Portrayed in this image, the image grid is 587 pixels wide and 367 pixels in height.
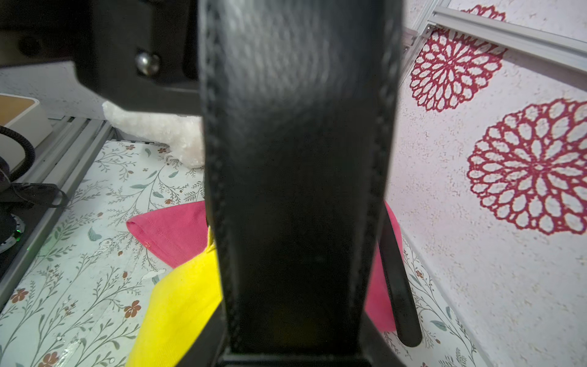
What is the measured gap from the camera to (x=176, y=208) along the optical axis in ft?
1.26

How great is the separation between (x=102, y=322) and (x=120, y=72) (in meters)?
0.34

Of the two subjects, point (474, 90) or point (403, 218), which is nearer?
point (474, 90)

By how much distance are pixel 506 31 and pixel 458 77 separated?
0.11 metres

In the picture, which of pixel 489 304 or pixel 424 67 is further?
pixel 424 67

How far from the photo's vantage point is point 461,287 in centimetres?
45.3

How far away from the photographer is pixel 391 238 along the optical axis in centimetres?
41.0

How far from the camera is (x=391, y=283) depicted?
34.7 centimetres

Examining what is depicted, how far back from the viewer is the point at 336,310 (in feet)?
0.17

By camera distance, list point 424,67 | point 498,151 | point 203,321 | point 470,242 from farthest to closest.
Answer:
1. point 424,67
2. point 470,242
3. point 498,151
4. point 203,321

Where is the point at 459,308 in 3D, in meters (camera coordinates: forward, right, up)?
(0.438, 0.360, -0.258)

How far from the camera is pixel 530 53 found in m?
0.35

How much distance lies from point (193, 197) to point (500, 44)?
0.66m

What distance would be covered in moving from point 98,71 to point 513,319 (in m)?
0.63

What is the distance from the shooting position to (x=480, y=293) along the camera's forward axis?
0.42 metres

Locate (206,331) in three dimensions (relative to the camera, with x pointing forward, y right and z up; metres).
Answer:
(0.065, -0.027, -0.045)

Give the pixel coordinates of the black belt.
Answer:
(295,190)

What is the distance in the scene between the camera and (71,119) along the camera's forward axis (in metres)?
0.49
